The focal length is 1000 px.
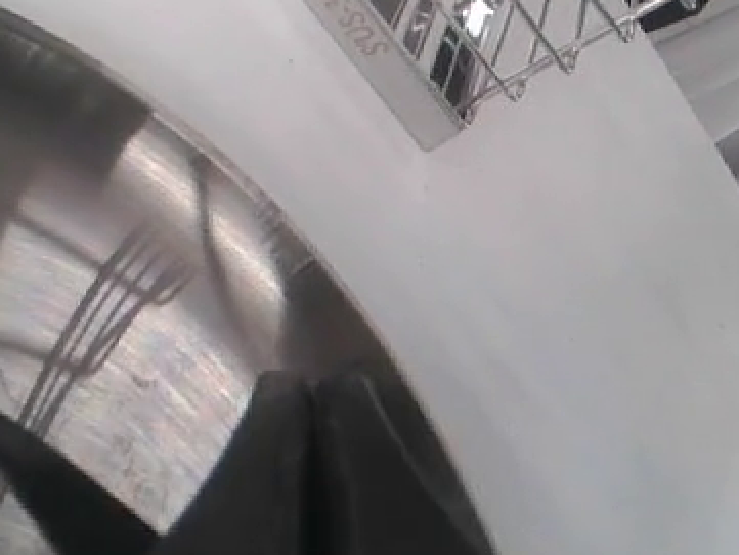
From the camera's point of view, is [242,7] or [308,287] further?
[242,7]

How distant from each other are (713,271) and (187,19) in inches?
14.48

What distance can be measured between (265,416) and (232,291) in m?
0.103

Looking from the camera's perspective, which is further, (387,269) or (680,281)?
(680,281)

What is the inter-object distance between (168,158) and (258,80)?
0.061 meters

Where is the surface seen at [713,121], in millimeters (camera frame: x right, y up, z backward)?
(686, 314, -2059)

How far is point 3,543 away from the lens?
150 mm

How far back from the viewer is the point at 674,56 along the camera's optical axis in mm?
2037

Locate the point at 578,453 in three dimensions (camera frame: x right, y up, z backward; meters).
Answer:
(0.061, -0.051, -0.310)

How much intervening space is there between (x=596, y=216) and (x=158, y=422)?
0.918 ft

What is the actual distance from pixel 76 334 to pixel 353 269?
93 millimetres

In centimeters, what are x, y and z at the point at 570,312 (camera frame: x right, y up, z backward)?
(6.8, -1.1, -35.4)

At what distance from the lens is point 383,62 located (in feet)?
0.983

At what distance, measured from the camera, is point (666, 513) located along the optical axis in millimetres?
345

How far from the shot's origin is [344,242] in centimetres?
25.4

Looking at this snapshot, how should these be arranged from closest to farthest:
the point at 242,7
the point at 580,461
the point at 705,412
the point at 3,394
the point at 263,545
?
the point at 263,545
the point at 3,394
the point at 242,7
the point at 580,461
the point at 705,412

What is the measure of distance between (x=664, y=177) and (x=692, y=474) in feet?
0.662

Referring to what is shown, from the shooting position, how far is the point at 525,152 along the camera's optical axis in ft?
1.269

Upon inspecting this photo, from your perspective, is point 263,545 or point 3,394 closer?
point 263,545

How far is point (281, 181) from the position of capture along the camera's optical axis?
9.52 inches

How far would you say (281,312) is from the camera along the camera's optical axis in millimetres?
211

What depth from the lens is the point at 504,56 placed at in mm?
406

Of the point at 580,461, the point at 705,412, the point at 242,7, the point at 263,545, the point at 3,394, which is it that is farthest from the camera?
the point at 705,412
